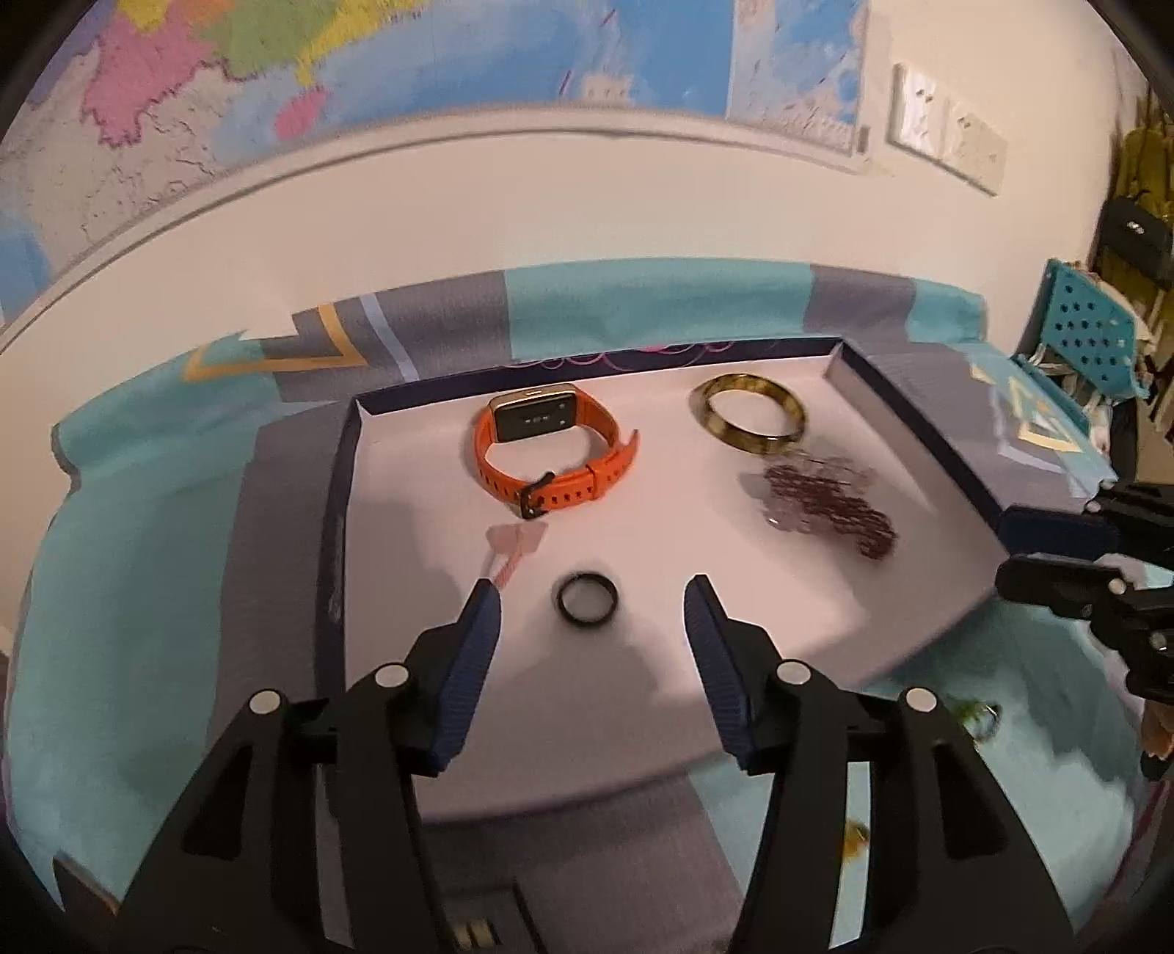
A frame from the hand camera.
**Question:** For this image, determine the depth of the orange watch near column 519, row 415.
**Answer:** 209 millimetres

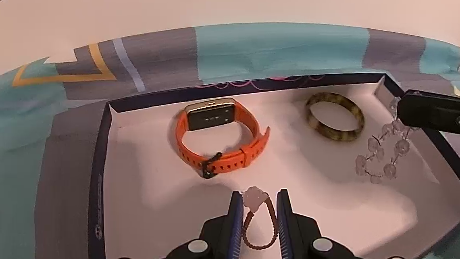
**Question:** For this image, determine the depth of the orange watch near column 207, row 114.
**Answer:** 198 millimetres

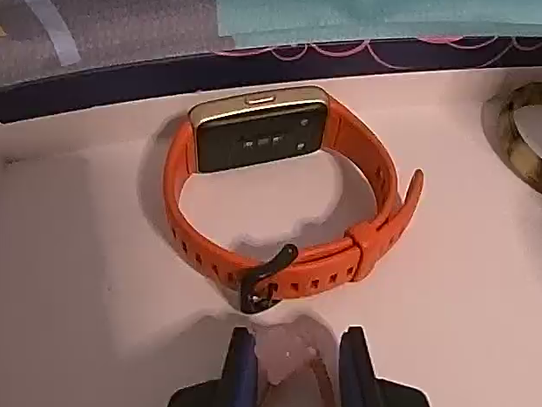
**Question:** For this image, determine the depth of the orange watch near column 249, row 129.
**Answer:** 155 millimetres

